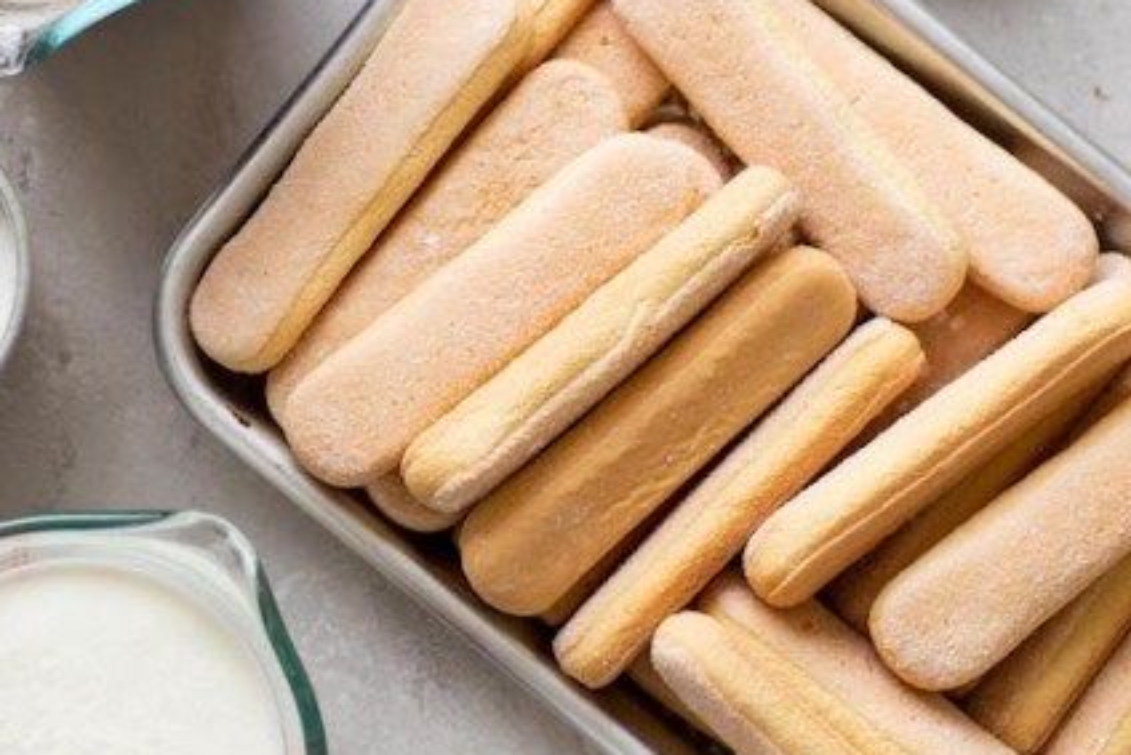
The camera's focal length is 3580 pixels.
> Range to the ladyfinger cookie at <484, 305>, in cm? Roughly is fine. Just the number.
80
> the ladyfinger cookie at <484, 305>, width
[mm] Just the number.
24
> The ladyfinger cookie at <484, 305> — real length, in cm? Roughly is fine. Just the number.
11
